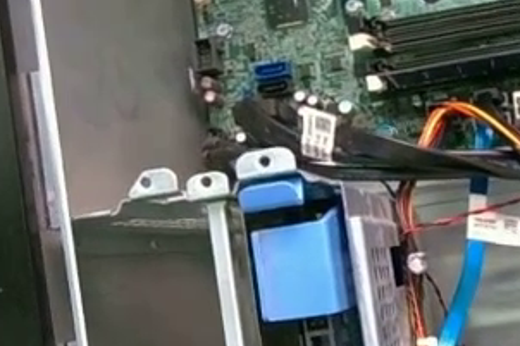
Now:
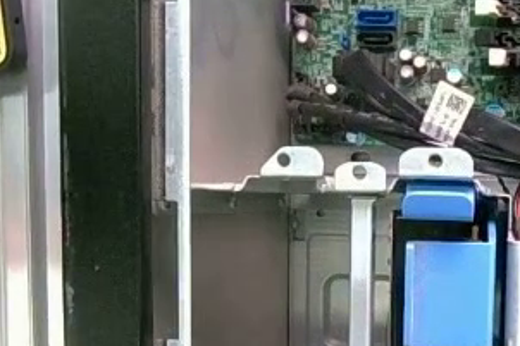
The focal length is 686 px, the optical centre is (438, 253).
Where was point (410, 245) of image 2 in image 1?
[255, 234]
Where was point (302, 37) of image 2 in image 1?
[209, 97]
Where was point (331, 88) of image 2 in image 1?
[241, 137]
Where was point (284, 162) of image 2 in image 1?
[147, 184]
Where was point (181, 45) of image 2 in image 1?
[47, 104]
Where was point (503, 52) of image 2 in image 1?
[377, 77]
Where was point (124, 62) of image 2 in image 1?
[0, 124]
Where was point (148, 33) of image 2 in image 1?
[19, 99]
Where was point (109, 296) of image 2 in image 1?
[13, 313]
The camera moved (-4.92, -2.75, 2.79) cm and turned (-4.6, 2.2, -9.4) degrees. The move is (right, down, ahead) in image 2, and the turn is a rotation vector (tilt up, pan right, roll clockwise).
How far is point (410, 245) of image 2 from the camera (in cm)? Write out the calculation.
Same point in image 1: (255, 234)
Lens distortion: small
Without the rotation = (255, 234) rotated by (4.6, -2.2, 9.4) degrees = (235, 146)
Parallax in x = 235 - 410 = -175 px
Pixels from centre = 235 - 438 = -203 px
Depth = (focal length × move right - pixels from centre × move ahead) / parallax = (686 × (-4.92) - (-203) × 2.79) / (-175) = (-3375.12 - (-566.37)) / (-175) = -2808.75 / (-175) = 16.1 cm
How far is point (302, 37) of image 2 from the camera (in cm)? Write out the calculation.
Same point in image 1: (209, 97)
Lens distortion: small
Without the rotation = (209, 97) rotated by (4.6, -2.2, 9.4) degrees = (208, -4)
Parallax in x = 208 - 302 = -94 px
Pixels from centre = 208 - 438 = -230 px
Depth = (focal length × move right - pixels from centre × move ahead) / parallax = (686 × (-4.92) - (-230) × 2.79) / (-94) = (-3375.12 - (-641.7)) / (-94) = -2733.42 / (-94) = 29.1 cm
